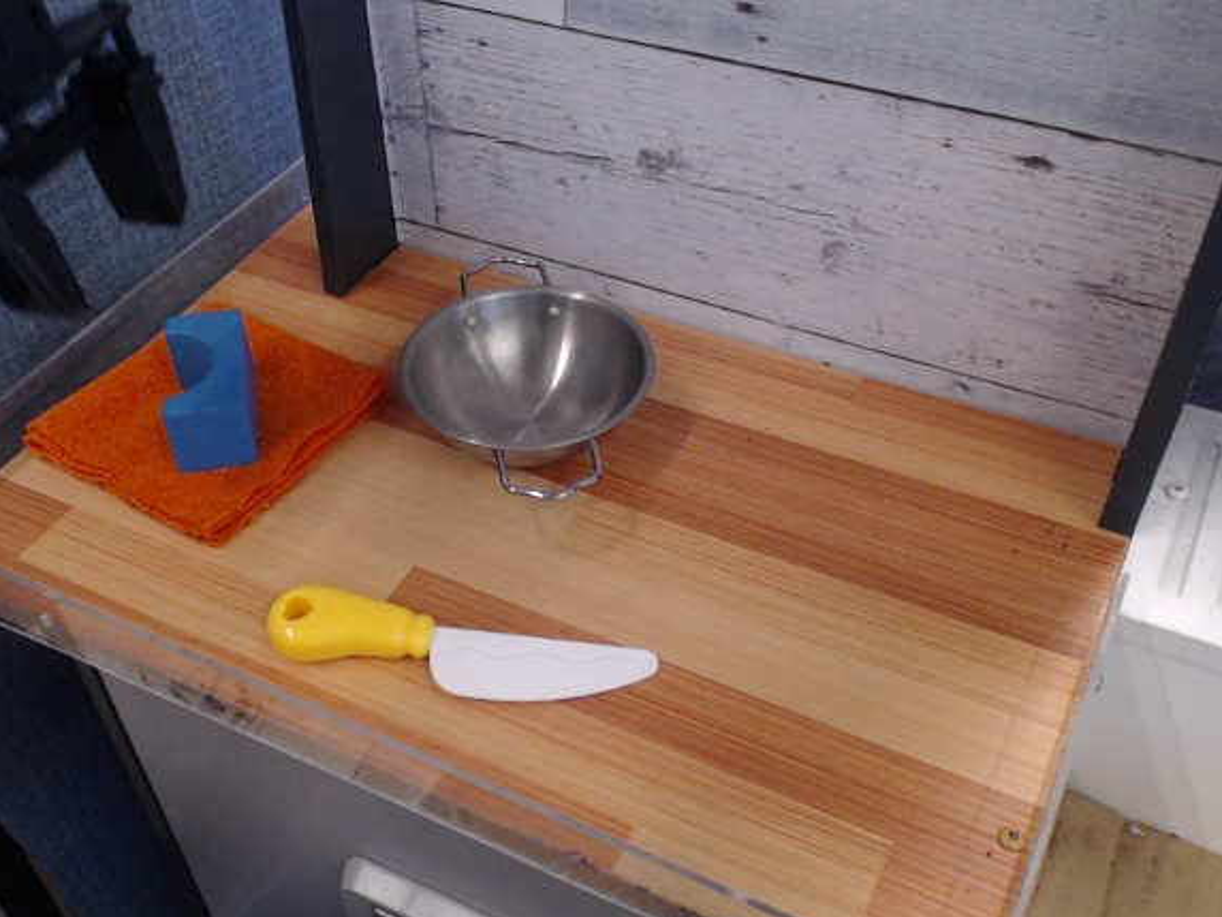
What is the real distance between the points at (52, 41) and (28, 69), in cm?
1.3
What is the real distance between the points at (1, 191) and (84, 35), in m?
0.064
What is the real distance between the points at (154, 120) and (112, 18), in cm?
3.3
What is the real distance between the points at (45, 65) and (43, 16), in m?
0.014
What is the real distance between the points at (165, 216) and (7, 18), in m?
0.086
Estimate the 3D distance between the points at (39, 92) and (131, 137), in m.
0.043
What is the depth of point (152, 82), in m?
0.419
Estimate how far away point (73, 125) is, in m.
0.405
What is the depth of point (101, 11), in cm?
41.7
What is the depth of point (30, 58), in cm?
38.0
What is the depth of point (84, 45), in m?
0.398
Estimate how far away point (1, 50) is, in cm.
37.0
